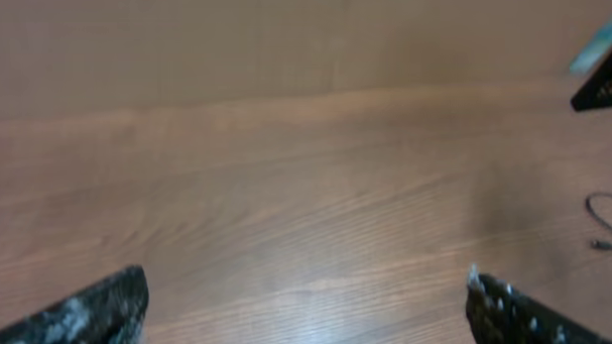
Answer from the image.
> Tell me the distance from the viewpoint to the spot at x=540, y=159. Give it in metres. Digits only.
0.615
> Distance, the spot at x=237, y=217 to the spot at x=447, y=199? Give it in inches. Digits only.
13.0
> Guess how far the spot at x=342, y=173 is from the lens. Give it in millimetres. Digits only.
537
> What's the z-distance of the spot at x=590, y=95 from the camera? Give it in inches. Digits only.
11.8
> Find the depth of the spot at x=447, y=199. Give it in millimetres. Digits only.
525
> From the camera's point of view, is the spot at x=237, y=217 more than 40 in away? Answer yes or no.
No
